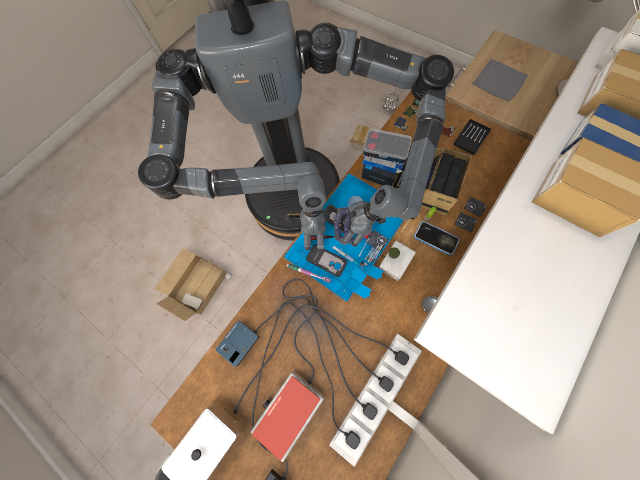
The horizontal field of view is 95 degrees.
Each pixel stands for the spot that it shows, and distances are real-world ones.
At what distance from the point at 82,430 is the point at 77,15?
104.56 inches

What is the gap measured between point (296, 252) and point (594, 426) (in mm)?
897

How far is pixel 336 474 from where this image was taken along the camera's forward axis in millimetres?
900

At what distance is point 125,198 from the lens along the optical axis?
2.147 metres

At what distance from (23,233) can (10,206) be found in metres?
0.283

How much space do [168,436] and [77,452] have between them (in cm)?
119.7

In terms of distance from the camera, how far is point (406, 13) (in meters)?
2.322

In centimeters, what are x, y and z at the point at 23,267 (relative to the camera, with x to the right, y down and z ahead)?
(-202.9, 18.8, 201.3)

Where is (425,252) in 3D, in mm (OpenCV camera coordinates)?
(399, 47, 1113)

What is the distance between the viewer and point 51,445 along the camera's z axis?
1.608m

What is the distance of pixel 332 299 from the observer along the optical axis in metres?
1.076

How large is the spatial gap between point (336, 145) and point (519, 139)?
3.998 ft

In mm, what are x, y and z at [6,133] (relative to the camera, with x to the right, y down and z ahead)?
(-2182, -741, 2046)

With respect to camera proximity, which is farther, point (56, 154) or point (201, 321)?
point (56, 154)

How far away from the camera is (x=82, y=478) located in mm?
1561

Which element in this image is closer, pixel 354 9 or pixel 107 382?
pixel 107 382

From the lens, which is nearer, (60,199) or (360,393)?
(360,393)

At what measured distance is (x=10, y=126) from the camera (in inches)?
80.46

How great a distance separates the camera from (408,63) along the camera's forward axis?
896mm

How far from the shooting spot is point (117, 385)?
1.726 metres

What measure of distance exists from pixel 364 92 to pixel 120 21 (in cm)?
193.5

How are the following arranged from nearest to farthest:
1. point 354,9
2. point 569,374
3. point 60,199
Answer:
point 569,374 → point 60,199 → point 354,9

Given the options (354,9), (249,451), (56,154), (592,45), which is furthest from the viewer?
(354,9)
